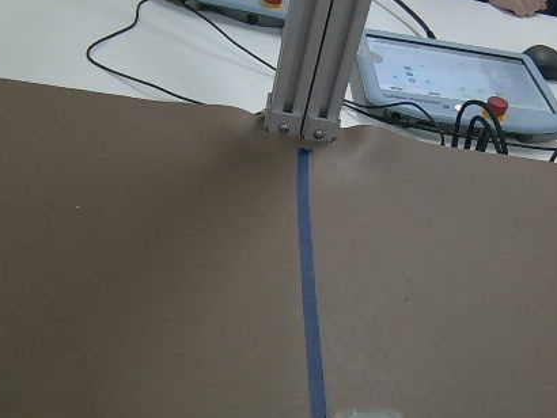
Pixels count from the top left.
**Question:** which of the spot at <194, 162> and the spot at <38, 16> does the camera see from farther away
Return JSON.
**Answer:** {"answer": "spot at <38, 16>"}

